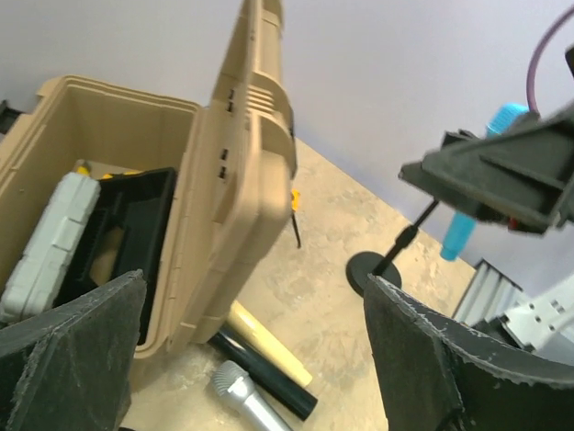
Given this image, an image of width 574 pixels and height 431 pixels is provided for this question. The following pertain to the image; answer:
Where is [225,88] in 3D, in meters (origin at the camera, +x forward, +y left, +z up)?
(0.594, 0.093, 0.191)

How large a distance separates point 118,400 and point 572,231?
84.9 centimetres

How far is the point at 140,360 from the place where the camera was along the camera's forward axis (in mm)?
370

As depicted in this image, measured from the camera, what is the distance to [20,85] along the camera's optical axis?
586 millimetres

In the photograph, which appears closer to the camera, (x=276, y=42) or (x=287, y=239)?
(x=276, y=42)

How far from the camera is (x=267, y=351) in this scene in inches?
22.29

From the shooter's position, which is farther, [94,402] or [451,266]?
[451,266]

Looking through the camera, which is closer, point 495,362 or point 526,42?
point 495,362

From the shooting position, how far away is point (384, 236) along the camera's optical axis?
84.5 cm

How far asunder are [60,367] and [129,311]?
42 millimetres

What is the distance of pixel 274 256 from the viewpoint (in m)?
0.72

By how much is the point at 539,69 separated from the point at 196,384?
730 mm

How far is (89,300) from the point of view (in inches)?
4.21

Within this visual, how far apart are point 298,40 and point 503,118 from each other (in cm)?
55.7

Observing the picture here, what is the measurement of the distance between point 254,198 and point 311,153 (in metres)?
0.76

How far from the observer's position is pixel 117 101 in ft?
2.10

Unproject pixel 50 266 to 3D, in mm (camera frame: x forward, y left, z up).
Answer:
(431, 264, -57)

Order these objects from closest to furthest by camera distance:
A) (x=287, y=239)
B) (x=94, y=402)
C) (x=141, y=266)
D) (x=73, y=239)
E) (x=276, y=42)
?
(x=94, y=402) → (x=276, y=42) → (x=73, y=239) → (x=141, y=266) → (x=287, y=239)

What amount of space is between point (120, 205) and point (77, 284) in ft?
0.53

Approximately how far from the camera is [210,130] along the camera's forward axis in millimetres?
550

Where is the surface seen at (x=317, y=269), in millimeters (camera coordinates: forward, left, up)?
(732, -55, -100)

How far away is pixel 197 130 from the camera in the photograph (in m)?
0.61

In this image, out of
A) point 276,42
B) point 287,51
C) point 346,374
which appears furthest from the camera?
point 287,51
